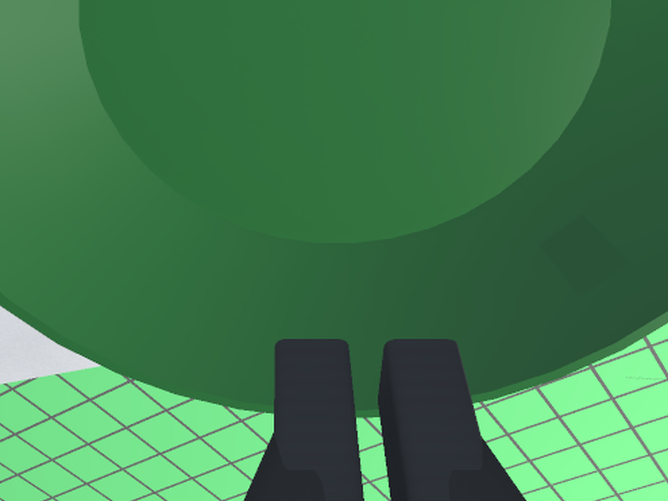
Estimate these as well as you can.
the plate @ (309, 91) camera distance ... 0.149 m
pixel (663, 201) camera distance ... 0.155 m
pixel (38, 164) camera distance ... 0.150 m
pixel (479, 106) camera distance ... 0.152 m
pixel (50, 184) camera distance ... 0.153 m
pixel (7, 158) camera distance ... 0.147 m
